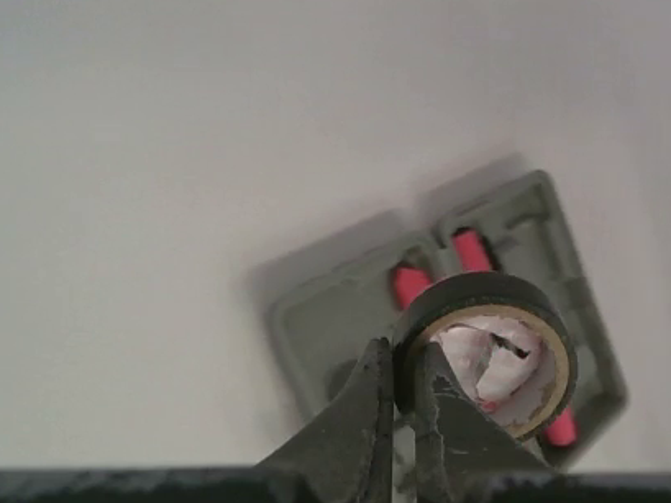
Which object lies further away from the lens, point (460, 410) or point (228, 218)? point (228, 218)
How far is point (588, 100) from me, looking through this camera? 54.3 centimetres
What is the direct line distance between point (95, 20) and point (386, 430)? 30.3 centimetres
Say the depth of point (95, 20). 33.1 centimetres
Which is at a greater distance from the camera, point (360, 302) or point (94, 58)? point (360, 302)
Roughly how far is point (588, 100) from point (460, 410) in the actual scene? 51.4 centimetres
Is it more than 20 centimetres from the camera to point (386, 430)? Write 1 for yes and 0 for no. 0
